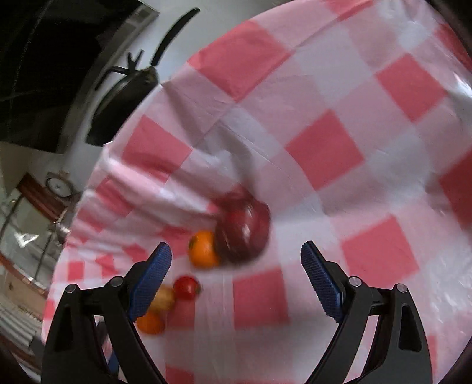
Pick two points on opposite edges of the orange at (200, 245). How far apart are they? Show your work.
True span: about 4.2 cm
Opposite edges: (197, 232), (206, 269)
Apparent span = sqrt((206 - 197)^2 + (269 - 232)^2) = 38 px
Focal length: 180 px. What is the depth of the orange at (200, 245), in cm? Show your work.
Depth = focal length * true span / apparent span = 180 * 4.2 / 38 = 19.9 cm
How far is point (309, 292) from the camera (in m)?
0.126
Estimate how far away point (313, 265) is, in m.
0.092
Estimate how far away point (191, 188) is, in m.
0.184
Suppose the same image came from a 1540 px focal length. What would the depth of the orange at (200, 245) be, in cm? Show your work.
Depth = focal length * true span / apparent span = 1540 * 4.2 / 38 = 170.2 cm
